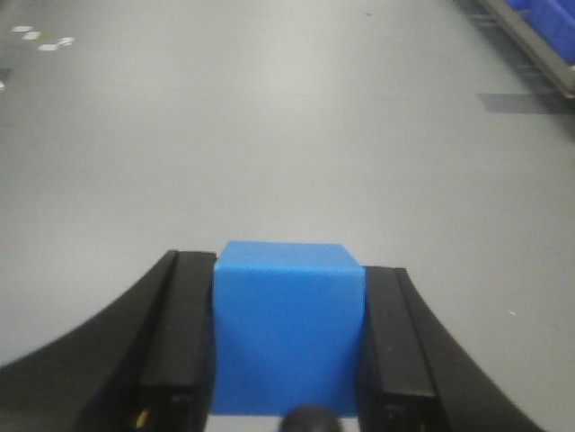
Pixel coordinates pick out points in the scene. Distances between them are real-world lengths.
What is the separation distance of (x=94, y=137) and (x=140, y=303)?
1.59 meters

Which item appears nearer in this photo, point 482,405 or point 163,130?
point 482,405

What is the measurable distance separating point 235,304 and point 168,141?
4.970 feet

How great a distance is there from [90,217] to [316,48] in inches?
50.17

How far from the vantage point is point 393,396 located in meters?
0.08

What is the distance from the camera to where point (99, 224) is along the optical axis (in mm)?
1307

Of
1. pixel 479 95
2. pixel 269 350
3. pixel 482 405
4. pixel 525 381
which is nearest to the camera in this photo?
pixel 482 405

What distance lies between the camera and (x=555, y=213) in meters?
1.45

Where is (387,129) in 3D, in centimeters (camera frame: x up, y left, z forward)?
(25.6, -42.8, 168.7)

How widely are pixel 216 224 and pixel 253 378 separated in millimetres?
1236

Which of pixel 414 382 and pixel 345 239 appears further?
pixel 345 239

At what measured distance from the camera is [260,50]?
2.00 meters

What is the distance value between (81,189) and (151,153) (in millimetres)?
253

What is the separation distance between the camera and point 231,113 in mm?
1685

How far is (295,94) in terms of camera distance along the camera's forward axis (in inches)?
70.61

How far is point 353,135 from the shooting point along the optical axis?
1.65 metres

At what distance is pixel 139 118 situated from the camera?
163.1cm

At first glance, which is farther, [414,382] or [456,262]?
[456,262]

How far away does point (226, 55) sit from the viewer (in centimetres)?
195.3

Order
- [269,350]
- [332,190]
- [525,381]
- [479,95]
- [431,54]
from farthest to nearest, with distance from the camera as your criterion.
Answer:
[431,54]
[479,95]
[332,190]
[525,381]
[269,350]

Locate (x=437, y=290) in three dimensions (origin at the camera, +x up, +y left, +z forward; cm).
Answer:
(-26.1, -45.3, 123.9)

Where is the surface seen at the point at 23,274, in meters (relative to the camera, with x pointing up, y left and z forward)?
(-0.206, 0.667, 1.187)

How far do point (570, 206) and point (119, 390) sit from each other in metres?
1.73
